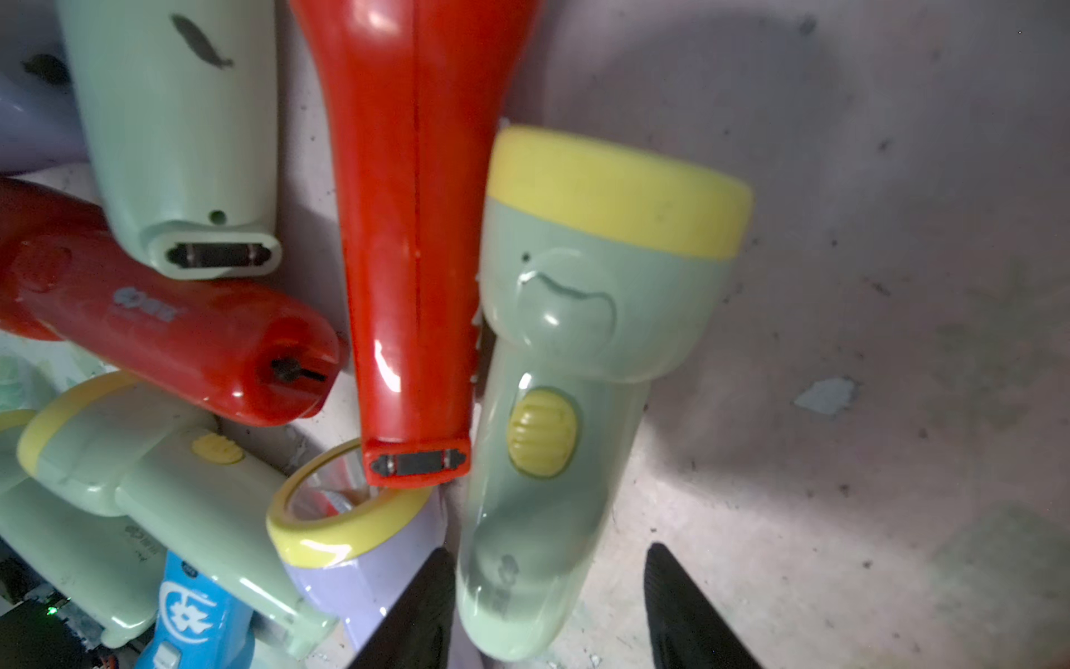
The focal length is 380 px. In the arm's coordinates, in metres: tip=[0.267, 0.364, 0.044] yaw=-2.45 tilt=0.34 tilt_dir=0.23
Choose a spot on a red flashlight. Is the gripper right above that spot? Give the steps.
Red flashlight: pixel (417, 232)
Where the gripper would land: (542, 561)
Gap right in the picture ≈ -0.023 m
Gap up in the picture ≈ 0.074 m
Picture right, in the arm's axes = (cos(yaw), sin(yaw)) = (cos(-2.45), sin(-2.45)) = (-0.770, -0.638)
Picture up, in the arm's axes = (-sin(yaw), cos(yaw)) = (0.638, -0.770)
Move = gap right × picture right + gap up × picture up = -0.023 × (-0.770, -0.638) + 0.074 × (0.638, -0.770) = (0.065, -0.042) m
Target = tip + move = (0.267, 0.364) + (0.065, -0.042) = (0.332, 0.322) m
Length of the move = √(0.065² + (-0.042)²) = 0.077 m
Lined up (within 0.02 m)? 0.077 ≥ 0.02, so no
